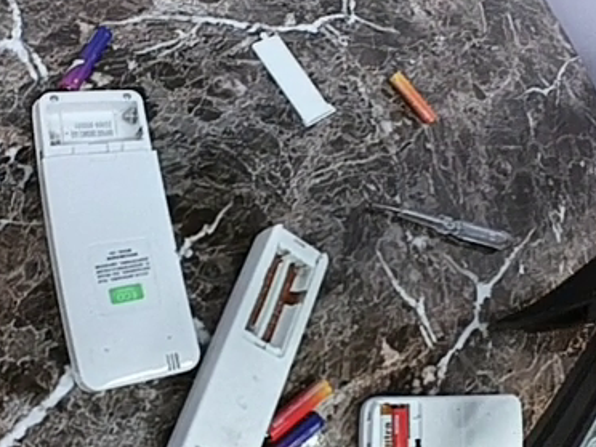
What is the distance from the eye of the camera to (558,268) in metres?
0.44

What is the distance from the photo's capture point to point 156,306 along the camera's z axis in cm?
22.6

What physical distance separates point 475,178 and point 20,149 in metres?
0.32

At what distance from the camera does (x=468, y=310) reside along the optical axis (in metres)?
0.36

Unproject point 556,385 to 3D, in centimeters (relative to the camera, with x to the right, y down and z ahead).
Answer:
(20.9, 12.5, 39.5)

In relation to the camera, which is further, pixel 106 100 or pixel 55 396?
pixel 106 100

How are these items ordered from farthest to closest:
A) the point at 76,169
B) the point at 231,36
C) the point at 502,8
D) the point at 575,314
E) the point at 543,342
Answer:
the point at 502,8 → the point at 543,342 → the point at 231,36 → the point at 575,314 → the point at 76,169

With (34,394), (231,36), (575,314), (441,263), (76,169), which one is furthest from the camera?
(441,263)

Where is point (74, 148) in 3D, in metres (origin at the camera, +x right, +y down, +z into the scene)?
(-0.099, -0.035, 0.229)

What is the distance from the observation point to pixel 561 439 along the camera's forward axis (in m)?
0.38

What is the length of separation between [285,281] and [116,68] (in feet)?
0.46

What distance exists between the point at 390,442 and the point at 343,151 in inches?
6.83

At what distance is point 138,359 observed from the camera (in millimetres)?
215

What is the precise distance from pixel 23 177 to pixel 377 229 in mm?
203

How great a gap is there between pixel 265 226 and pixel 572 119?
0.42m

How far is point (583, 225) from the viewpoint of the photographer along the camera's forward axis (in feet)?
1.61

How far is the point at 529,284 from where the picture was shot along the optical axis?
0.41m

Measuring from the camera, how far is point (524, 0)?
577mm

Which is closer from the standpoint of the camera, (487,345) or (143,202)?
(143,202)

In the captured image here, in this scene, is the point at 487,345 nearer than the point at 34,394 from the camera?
No

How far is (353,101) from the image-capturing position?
1.165ft

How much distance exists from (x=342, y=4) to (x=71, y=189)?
0.833 ft

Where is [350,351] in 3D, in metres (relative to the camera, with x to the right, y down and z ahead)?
(0.029, 0.070, 0.295)
